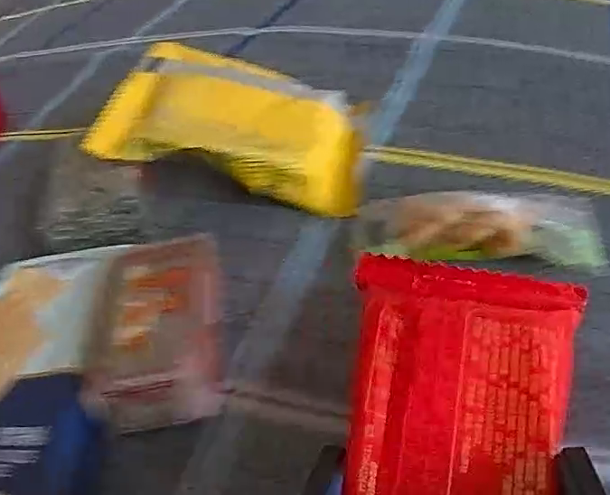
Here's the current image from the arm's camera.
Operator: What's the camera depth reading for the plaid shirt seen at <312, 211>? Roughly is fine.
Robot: There isn't a plaid shirt in this view.
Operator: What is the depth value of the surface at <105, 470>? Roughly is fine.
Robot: About 137 mm from the camera.
